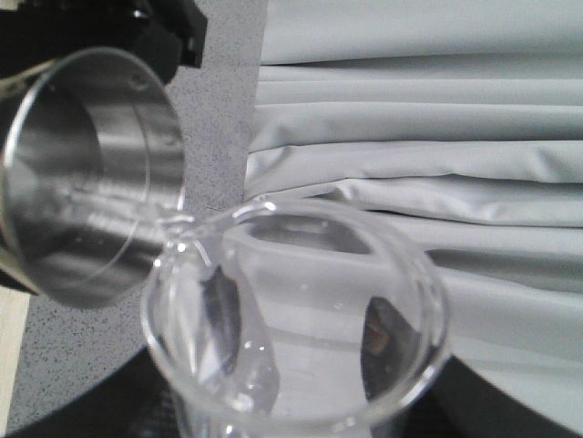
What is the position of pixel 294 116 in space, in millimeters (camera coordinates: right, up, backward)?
(0, 118, -568)

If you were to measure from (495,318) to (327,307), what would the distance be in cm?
44.6

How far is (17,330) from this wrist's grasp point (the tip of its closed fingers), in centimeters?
19.9

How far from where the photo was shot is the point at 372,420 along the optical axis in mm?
95

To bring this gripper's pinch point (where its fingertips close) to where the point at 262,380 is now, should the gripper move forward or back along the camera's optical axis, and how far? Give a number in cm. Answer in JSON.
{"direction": "back", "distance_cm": 2.5}

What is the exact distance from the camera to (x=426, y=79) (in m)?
0.532

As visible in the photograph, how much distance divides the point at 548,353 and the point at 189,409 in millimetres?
524

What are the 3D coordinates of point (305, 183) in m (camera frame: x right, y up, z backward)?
(0.013, 0.031, -0.546)

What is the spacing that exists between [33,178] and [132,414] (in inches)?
2.07

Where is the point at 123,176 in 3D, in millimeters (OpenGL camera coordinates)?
(-38, 7, -99)

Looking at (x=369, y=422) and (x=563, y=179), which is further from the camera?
(x=563, y=179)

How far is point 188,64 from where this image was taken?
0.520 feet

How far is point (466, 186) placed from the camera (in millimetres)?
506

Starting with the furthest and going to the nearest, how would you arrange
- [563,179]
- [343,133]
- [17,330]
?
[343,133] → [563,179] → [17,330]

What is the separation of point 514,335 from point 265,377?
1.600 feet

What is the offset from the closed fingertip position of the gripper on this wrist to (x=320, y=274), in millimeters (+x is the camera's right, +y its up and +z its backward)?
(6, 14, -5)

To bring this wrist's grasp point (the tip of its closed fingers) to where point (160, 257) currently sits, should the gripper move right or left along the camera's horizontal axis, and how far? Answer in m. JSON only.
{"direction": "left", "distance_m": 0.026}

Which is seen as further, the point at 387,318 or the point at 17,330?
the point at 17,330

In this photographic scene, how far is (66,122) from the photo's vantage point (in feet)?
0.301

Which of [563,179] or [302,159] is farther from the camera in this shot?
[302,159]

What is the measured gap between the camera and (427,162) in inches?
19.81

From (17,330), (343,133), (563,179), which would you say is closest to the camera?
(17,330)

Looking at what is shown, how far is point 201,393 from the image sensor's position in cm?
9.5

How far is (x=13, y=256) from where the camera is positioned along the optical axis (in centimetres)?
6.6

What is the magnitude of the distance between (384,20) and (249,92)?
19.2cm

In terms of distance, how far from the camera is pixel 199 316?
0.337 feet

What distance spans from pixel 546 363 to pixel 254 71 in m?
0.492
